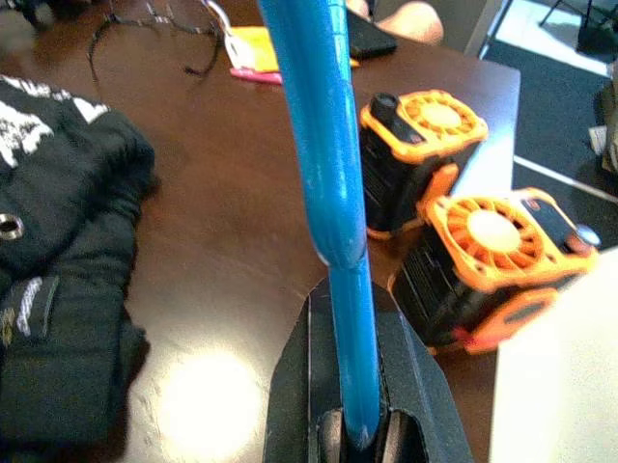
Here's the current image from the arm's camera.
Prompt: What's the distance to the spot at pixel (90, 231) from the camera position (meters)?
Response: 0.239 meters.

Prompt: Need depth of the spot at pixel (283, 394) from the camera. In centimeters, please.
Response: 6.9 centimeters.

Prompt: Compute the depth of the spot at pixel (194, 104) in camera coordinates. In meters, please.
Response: 0.377 meters.

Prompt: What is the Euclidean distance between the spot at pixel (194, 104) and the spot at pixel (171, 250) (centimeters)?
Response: 17.7 centimeters.

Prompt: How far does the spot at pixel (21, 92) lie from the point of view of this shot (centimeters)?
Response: 28.0 centimeters.

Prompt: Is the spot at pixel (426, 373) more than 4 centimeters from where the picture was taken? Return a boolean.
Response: True

